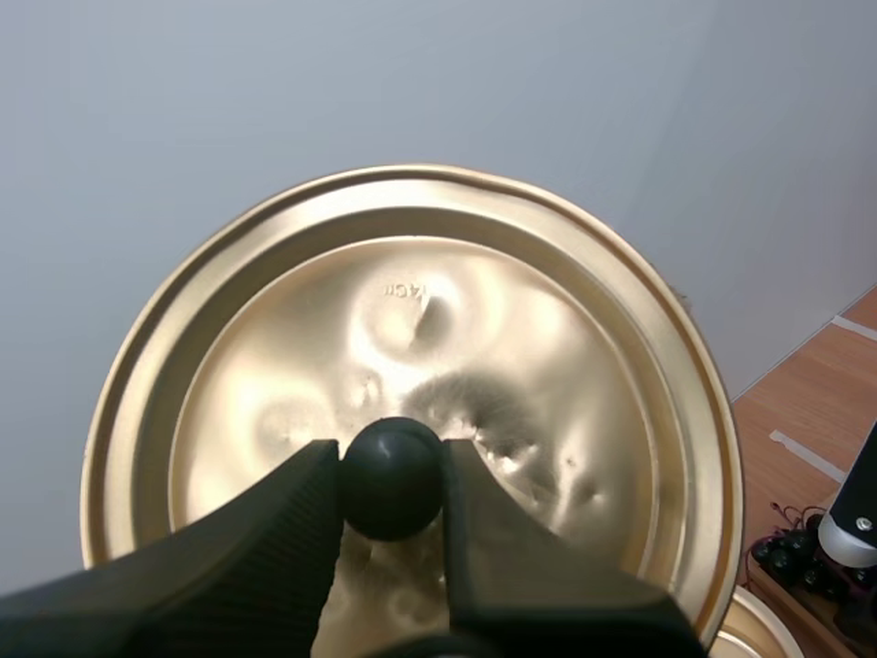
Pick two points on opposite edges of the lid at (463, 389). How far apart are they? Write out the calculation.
Physical size ~ 16.8 cm
Endpoints: (122, 347), (733, 424)
Apparent size = sqrt((733 - 122)**2 + (424 - 347)**2) = 616 px
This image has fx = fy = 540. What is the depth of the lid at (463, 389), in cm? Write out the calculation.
Depth = focal length * physical size / apparent size = 540 * 16.8 / 616 = 14.7 cm
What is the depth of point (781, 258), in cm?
53.6
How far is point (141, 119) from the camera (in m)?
0.283
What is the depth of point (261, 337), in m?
0.158
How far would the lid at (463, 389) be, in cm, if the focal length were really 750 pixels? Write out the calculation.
Depth = focal length * physical size / apparent size = 750 * 16.8 / 616 = 20.5 cm
